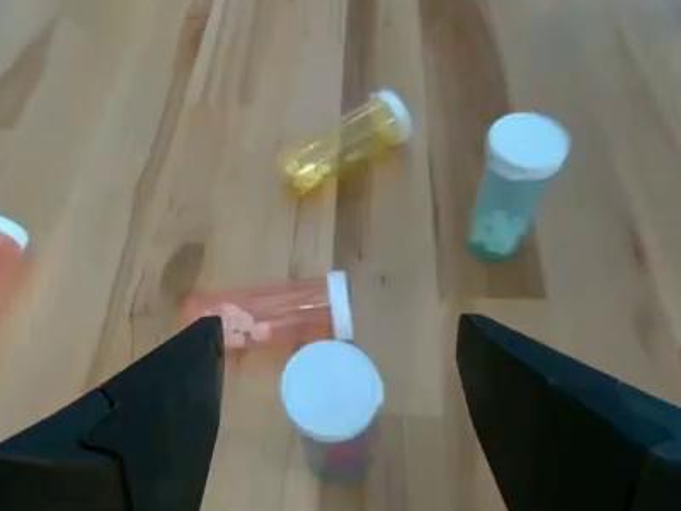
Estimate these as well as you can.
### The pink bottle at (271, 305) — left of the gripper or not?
yes

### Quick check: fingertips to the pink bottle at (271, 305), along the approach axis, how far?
9.9 centimeters

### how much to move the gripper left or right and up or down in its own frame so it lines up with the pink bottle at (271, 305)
left by 2.1 centimeters, down by 4.4 centimeters

